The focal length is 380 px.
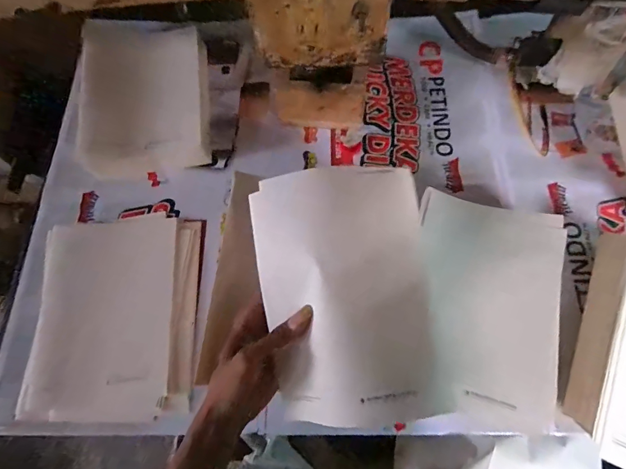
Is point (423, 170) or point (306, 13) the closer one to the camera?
point (306, 13)

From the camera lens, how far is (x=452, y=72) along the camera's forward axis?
585 mm

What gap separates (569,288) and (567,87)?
26.9 cm

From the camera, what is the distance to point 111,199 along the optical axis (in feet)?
1.825

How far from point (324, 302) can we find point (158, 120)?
0.364m

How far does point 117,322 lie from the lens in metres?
0.495

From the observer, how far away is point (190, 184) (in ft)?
1.873

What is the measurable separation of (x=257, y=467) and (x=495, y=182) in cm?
50.9

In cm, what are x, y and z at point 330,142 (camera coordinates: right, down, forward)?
(2.6, -13.3, 55.8)

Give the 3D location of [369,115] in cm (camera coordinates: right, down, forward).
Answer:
(8.5, -17.8, 57.2)

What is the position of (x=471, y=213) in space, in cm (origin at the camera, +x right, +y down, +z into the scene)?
(18.3, -2.4, 43.1)

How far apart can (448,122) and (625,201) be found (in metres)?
0.256

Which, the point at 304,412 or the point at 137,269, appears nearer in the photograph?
the point at 304,412

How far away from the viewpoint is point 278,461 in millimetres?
543

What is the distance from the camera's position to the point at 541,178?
51.3 cm

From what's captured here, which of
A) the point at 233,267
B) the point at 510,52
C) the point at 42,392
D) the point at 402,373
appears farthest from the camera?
the point at 510,52

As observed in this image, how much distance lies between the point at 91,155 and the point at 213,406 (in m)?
0.379

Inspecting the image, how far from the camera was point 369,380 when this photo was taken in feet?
1.042

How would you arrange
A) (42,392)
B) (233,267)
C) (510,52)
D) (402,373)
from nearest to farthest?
(402,373)
(233,267)
(42,392)
(510,52)

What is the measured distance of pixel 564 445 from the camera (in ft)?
1.718

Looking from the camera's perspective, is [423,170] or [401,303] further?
[423,170]

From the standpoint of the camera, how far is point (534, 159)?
0.524 metres

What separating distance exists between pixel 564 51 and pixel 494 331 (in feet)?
1.233
